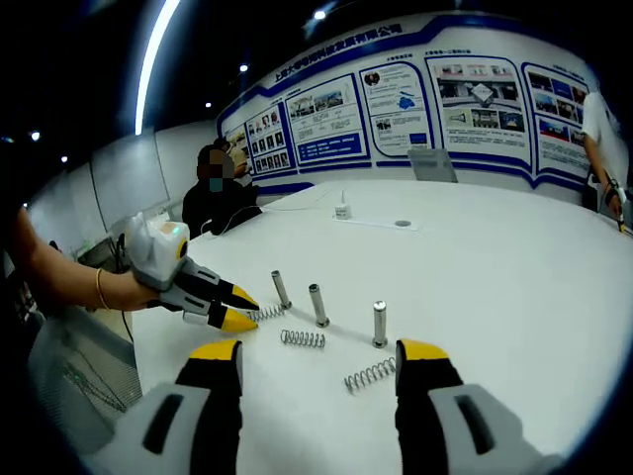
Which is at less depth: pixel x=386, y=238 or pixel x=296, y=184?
pixel x=386, y=238
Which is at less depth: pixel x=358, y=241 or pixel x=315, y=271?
pixel x=315, y=271
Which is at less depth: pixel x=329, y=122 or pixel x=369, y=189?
pixel x=369, y=189
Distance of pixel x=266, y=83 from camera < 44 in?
Nope.
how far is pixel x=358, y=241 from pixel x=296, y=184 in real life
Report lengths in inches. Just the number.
116.9
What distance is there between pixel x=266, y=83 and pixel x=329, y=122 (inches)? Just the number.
57.0
